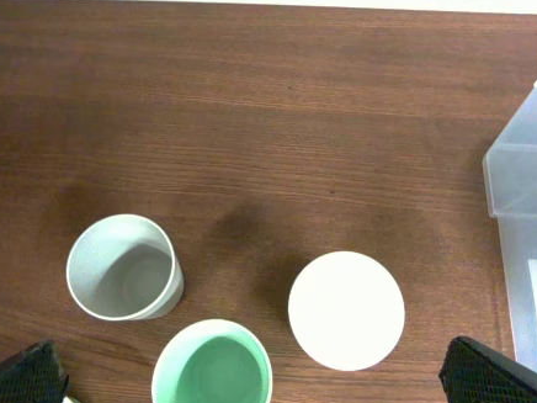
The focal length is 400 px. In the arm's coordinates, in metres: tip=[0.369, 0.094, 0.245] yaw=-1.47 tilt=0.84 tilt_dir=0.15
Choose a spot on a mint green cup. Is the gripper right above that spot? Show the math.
Mint green cup: at (213, 371)
Spot straight below the gripper: (269, 372)
Offset right in the image ≈ -0.048 m
Offset up in the image ≈ 0.002 m
Image right, in the arm's axes = (cos(yaw), sin(yaw)) = (cos(-1.47), sin(-1.47)) = (0.101, -0.995)
Image up, in the arm's axes = (-sin(yaw), cos(yaw)) = (0.995, 0.101)
Move = offset right × image right + offset up × image up = -0.048 × (0.101, -0.995) + 0.002 × (0.995, 0.101) = (-0.003, 0.048) m
New position = tip + move = (0.369, 0.094) + (-0.003, 0.048) = (0.366, 0.142) m
Distance to move = √((-0.003)² + 0.048²) = 0.048 m
Lined up (within 0.02 m)? 0.048 ≥ 0.02, so no
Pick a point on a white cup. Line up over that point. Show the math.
White cup: at (126, 284)
Spot straight below the gripper: (269, 372)
Offset right in the image ≈ -0.132 m
Offset up in the image ≈ 0.076 m
Image right, in the arm's axes = (cos(yaw), sin(yaw)) = (cos(-1.47), sin(-1.47)) = (0.101, -0.995)
Image up, in the arm's axes = (-sin(yaw), cos(yaw)) = (0.995, 0.101)
Move = offset right × image right + offset up × image up = -0.132 × (0.101, -0.995) + 0.076 × (0.995, 0.101) = (0.062, 0.139) m
New position = tip + move = (0.369, 0.094) + (0.062, 0.139) = (0.431, 0.233) m
Distance to move = √(0.062² + 0.139²) = 0.152 m
Lined up before moving (within 0.02 m)? 0.152 ≥ 0.02, so no
